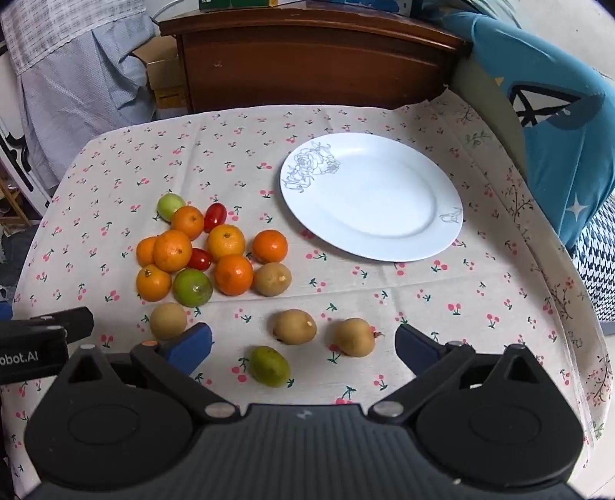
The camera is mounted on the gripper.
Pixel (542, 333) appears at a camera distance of 20.9 cm.
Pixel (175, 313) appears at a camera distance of 19.6 cm.
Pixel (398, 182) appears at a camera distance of 31.6 cm.
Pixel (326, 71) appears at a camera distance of 38.8 cm.
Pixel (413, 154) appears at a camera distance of 33.9 cm.
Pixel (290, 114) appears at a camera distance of 39.6 cm.
